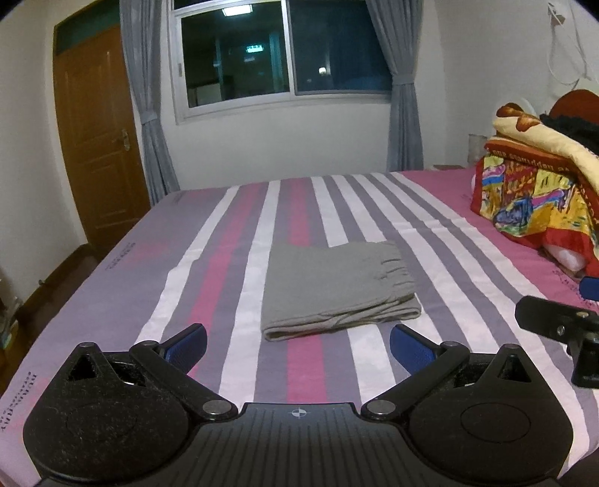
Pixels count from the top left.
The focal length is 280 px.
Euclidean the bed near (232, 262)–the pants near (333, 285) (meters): 0.30
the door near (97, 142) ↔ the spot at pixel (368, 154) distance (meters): 2.18
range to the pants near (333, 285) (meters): 0.51
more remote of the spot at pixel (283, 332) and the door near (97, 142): door near (97, 142)
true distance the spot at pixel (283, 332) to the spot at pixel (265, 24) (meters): 2.14
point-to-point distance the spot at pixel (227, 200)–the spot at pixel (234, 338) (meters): 0.80
